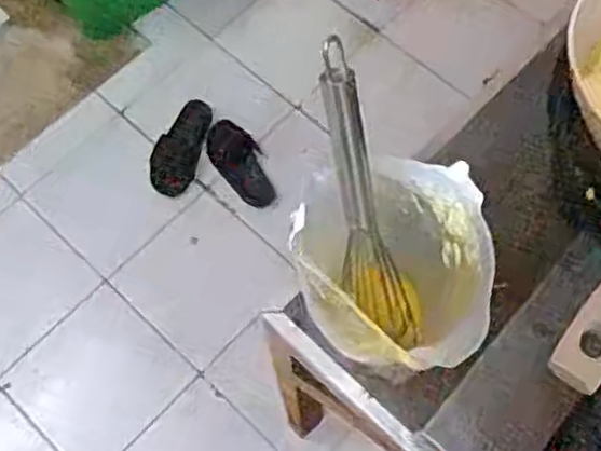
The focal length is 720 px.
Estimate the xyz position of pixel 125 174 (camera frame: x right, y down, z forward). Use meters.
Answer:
(-0.407, -0.119, 1.686)

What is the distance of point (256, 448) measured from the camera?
4.981 feet

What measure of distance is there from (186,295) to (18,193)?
17.33 inches

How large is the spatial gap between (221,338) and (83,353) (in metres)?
0.31

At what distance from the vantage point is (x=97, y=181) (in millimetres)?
1679

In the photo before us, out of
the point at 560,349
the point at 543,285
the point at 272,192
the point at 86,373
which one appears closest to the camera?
the point at 560,349

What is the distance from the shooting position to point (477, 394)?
61.0cm

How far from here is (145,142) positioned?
5.545 ft

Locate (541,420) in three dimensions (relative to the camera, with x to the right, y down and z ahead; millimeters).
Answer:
(200, 162, 595)

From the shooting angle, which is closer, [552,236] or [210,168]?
[552,236]

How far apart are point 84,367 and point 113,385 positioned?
0.256ft

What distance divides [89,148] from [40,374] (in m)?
0.52

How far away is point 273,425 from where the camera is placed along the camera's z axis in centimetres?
152.1

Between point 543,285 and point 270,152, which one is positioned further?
point 270,152

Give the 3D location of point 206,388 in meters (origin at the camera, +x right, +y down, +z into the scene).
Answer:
(-0.202, 0.352, 1.554)

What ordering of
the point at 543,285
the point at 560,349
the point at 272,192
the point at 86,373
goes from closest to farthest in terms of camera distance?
the point at 560,349, the point at 543,285, the point at 86,373, the point at 272,192

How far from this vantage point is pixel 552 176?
24.33 inches

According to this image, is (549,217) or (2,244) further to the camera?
(2,244)

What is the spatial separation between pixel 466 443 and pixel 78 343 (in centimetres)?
118.2

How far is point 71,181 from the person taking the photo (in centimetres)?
166.8

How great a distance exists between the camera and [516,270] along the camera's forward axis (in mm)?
627

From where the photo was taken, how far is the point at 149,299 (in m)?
1.62

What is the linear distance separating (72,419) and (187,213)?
20.32 inches
